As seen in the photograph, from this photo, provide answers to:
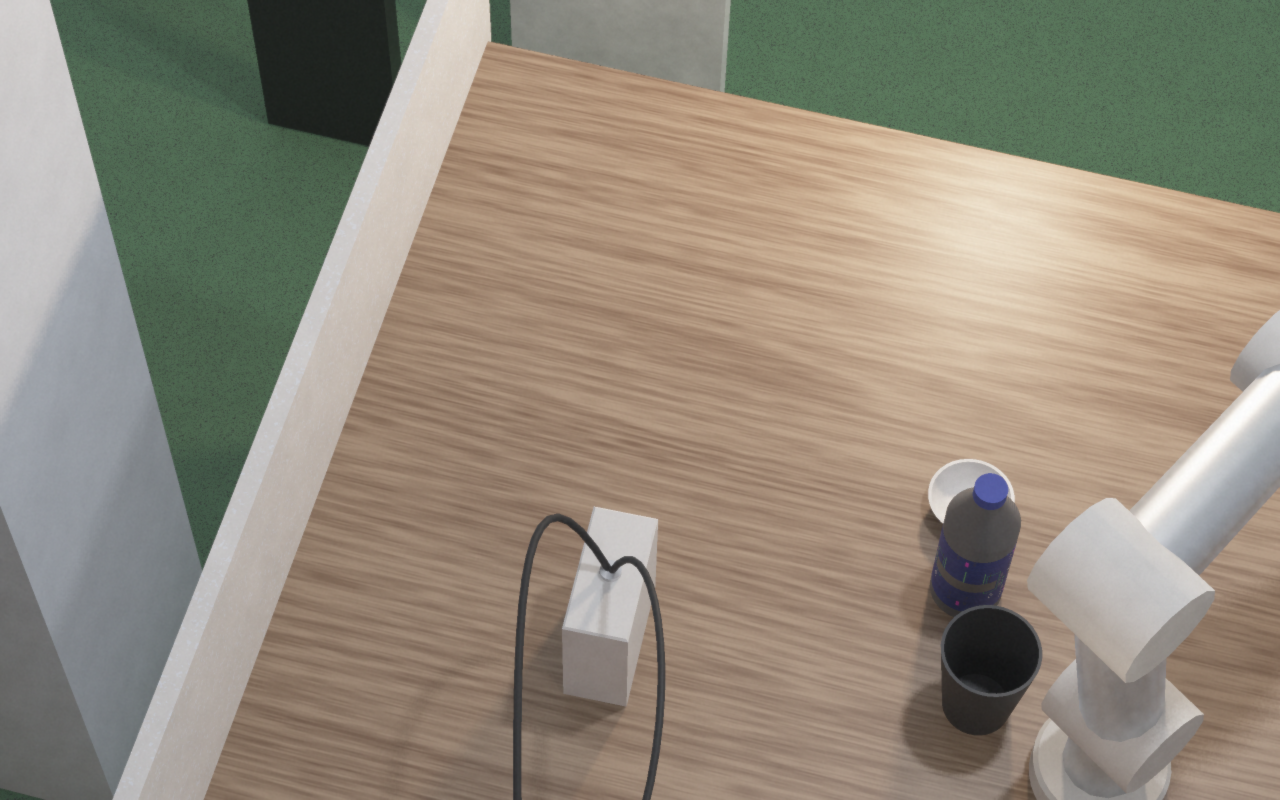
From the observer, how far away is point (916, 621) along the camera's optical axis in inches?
98.10

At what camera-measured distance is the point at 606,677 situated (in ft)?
7.86

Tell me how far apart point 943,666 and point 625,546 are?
299 millimetres

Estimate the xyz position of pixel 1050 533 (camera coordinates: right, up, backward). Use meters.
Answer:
(0.389, -0.126, -2.542)

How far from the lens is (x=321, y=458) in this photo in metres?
2.53

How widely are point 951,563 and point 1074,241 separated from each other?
0.46m

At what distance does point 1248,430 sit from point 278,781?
3.005 ft

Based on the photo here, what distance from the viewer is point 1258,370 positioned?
7.037 ft

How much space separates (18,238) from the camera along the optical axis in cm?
246.5

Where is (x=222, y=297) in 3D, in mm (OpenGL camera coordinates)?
(-567, 139, -3644)

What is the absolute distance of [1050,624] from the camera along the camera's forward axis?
2.49 m

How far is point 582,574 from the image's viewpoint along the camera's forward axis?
7.741 ft

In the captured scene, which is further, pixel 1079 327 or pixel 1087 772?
pixel 1079 327

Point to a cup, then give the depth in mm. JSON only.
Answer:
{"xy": [986, 666], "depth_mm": 2448}

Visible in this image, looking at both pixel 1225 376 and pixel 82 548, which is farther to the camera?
pixel 82 548

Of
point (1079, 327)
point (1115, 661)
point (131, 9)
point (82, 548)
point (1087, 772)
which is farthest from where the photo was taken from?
point (131, 9)

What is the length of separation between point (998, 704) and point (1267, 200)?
5.270 feet

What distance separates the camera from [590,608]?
2.34 meters
